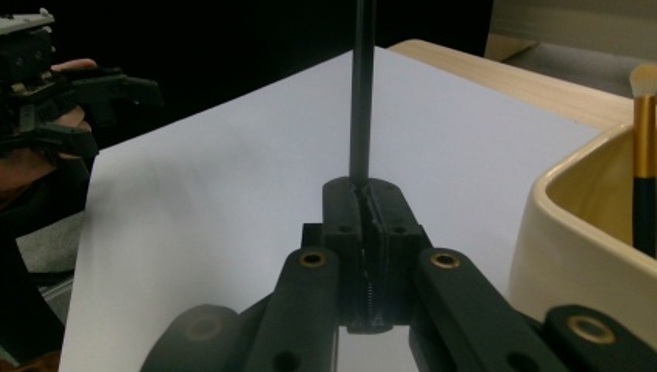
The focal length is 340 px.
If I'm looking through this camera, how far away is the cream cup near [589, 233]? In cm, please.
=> Roughly 11.6 cm from the viewpoint.
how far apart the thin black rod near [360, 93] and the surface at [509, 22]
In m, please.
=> That's roughly 1.721 m.
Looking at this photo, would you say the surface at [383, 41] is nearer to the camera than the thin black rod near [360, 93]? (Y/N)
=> N.
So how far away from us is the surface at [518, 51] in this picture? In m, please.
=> Its depth is about 1.822 m.
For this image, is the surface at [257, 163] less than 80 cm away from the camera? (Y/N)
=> Y.
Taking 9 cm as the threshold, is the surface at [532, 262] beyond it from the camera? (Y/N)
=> Y.
